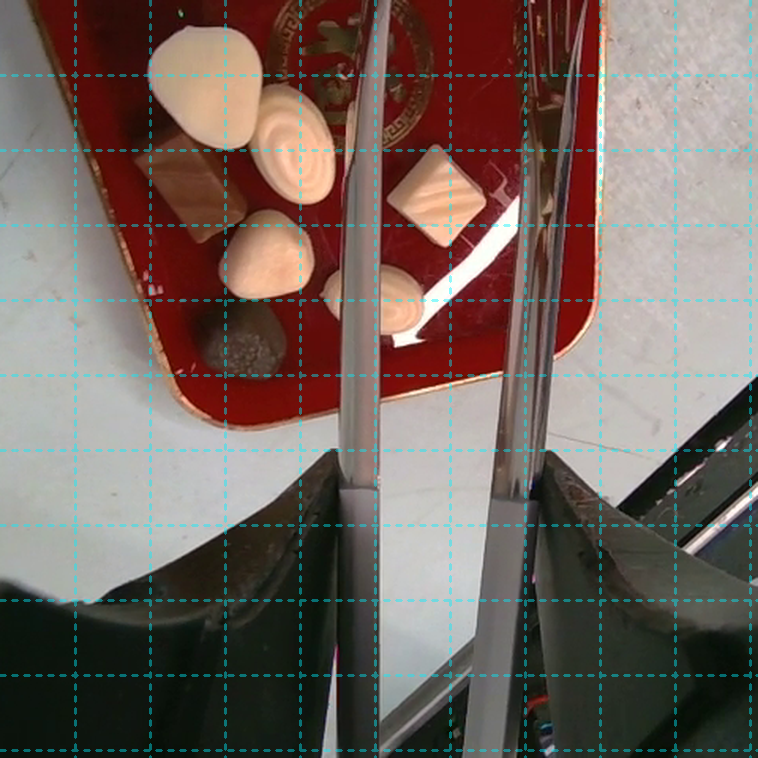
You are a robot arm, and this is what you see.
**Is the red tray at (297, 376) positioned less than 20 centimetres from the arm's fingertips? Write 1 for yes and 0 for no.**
1

